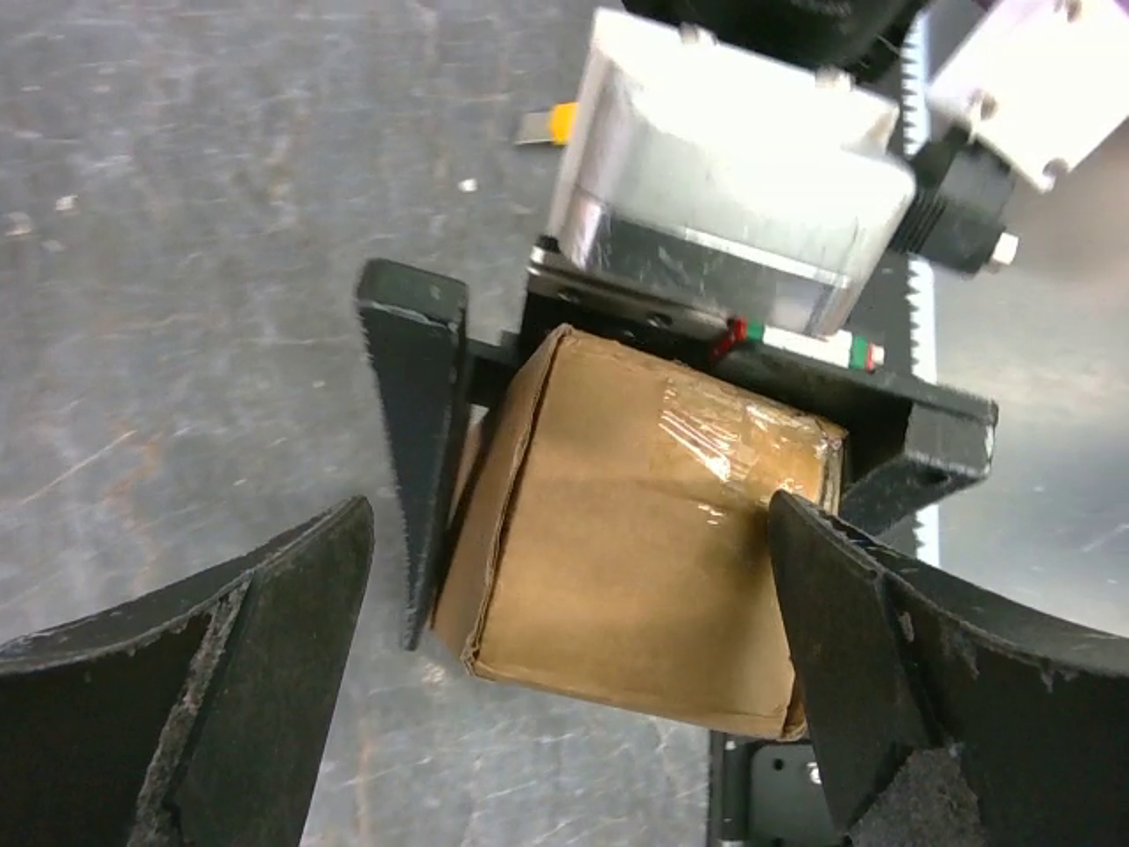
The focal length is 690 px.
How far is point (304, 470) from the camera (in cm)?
35.3
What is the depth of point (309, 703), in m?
0.117
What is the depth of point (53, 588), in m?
0.327
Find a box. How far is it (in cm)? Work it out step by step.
Pixel: (609, 581)
Endpoints: (612, 704), (685, 368)
Apparent size = √((685 − 612)² + (704 − 368)²) = 344 px
Real size ≈ 7.1 cm
Distance = focal length × real size ÷ apparent size = 690 × 7.1 ÷ 344 = 14.2 cm
